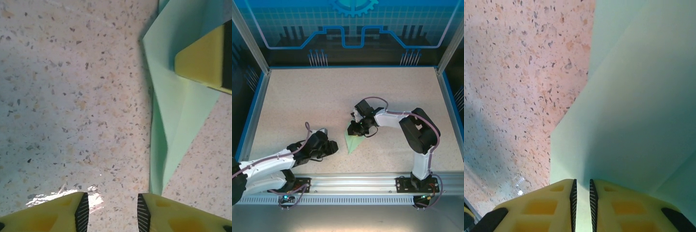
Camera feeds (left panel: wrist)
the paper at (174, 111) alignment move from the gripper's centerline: Right: 5.1 cm; up: 0.5 cm.
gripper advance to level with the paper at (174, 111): 9.6 cm.
